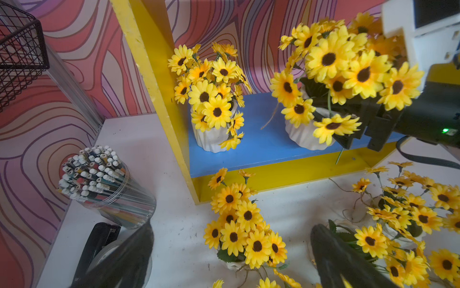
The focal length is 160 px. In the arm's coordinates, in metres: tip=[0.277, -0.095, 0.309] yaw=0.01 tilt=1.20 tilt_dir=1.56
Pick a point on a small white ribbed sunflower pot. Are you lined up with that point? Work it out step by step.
Small white ribbed sunflower pot: at (209, 139)
Going straight down, the gripper lands at: (224, 277)
Error right in the picture ≈ -0.032 m
Error up in the picture ≈ 0.171 m
Picture right, in the arm's axes = (cos(yaw), sin(yaw)) = (cos(0.01), sin(0.01)) = (1.000, 0.010)
Picture up, in the arm's axes = (-sin(yaw), cos(yaw)) = (-0.010, 1.000)
Move = error right × picture right + error up × picture up = -0.032 × (1.000, 0.010) + 0.171 × (-0.010, 1.000) = (-0.034, 0.171) m
Target = tip + move = (0.277, -0.095) + (-0.034, 0.171) = (0.243, 0.076) m
Length of the move = √((-0.034)² + 0.171²) = 0.174 m
Lined up (within 0.02 m)? 0.174 ≥ 0.02, so no
